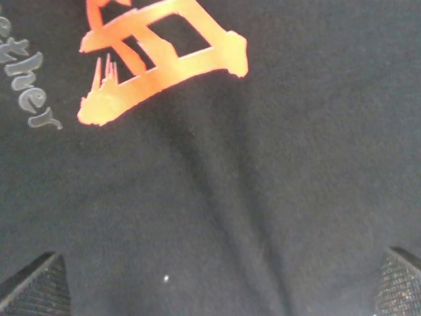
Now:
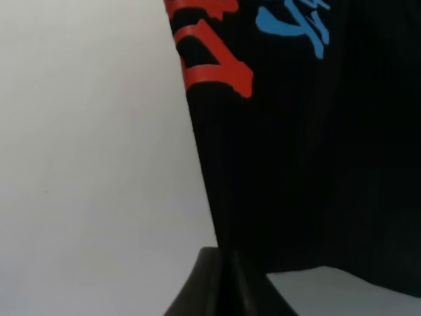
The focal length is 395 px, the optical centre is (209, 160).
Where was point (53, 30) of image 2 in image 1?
out of view
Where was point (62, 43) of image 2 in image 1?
out of view
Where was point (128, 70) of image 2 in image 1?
out of view
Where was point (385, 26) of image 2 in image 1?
out of view
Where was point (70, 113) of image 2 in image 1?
out of view
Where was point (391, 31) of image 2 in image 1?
out of view
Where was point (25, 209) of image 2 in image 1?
out of view
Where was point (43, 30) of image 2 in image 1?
out of view
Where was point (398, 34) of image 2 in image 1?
out of view
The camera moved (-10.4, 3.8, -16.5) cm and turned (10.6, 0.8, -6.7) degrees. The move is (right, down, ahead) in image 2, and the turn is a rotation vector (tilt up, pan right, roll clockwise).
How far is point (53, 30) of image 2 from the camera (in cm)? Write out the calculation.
Same point in image 1: out of view, so can't triangulate
Depth ≈ 31.1 cm
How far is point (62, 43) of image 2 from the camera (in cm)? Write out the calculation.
Same point in image 1: out of view, so can't triangulate
Depth ≈ 31.1 cm
